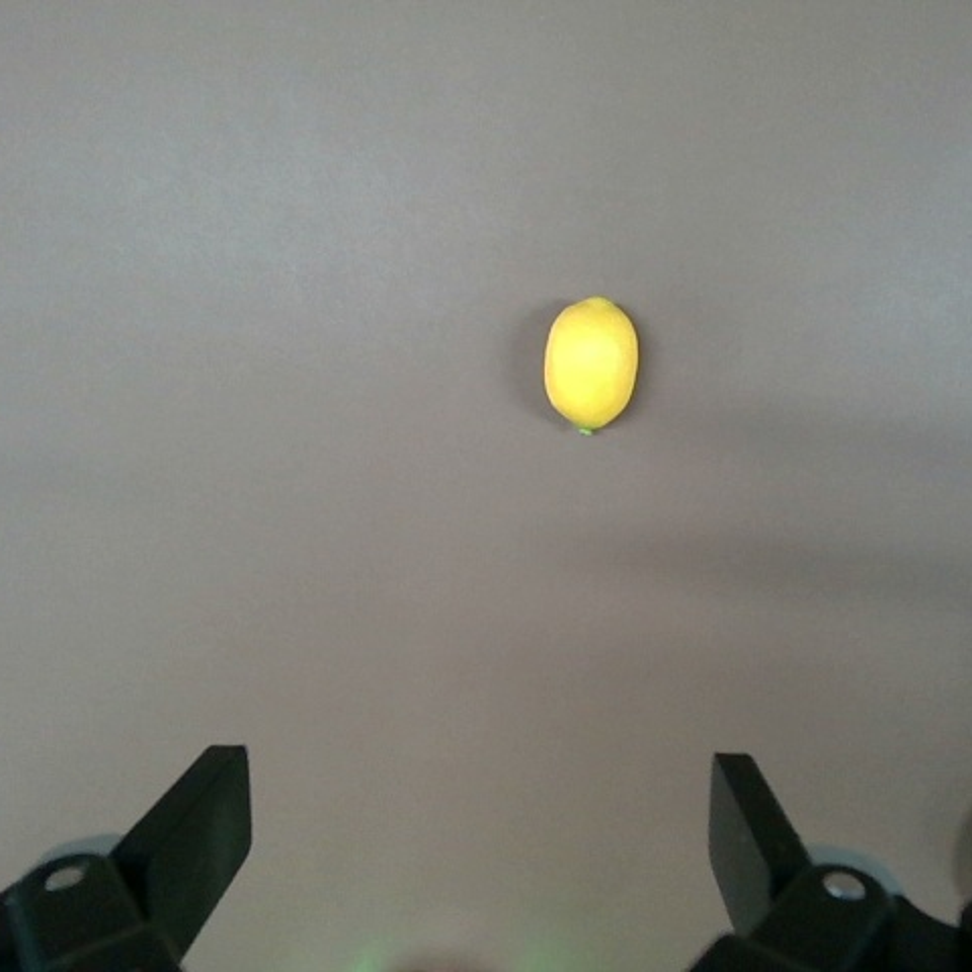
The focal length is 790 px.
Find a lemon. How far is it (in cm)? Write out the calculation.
Pixel: (590, 365)
Edges: (591, 298), (591, 432)
Size in pixels = 432 − 298 = 134 px
Real size ≈ 8.9 cm
Depth = focal length × real size ÷ size in pixels = 790 × 8.9 ÷ 134 = 52.5 cm
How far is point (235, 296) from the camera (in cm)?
56.1
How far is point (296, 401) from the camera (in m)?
0.58
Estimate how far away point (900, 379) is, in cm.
56.2
